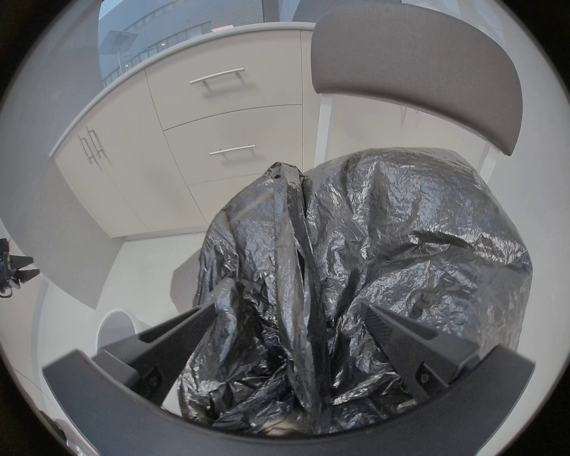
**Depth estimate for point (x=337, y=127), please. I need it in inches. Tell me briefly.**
Its depth is about 17 inches.

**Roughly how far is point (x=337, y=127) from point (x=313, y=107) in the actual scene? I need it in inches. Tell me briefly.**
Approximately 4 inches.

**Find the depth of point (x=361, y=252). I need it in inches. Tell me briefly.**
6 inches or so.

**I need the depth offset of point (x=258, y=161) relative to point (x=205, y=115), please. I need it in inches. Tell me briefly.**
Roughly 6 inches.

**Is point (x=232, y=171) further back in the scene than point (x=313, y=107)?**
Yep.

